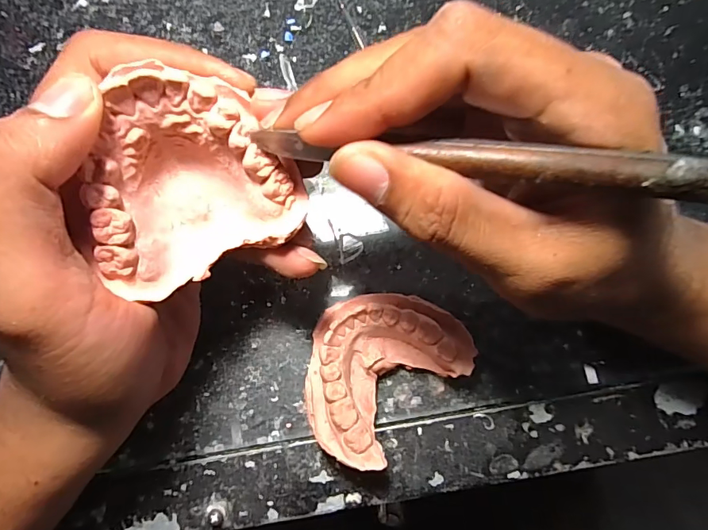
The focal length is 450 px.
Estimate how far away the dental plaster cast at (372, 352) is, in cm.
20.2
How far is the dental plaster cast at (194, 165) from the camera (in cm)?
14.2
